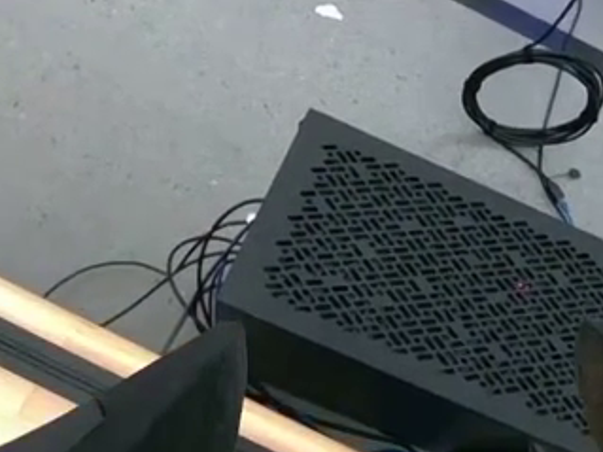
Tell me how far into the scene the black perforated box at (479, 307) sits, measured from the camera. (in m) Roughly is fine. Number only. 0.6
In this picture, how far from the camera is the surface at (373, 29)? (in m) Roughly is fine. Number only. 1.5
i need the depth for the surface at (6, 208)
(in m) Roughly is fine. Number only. 1.2
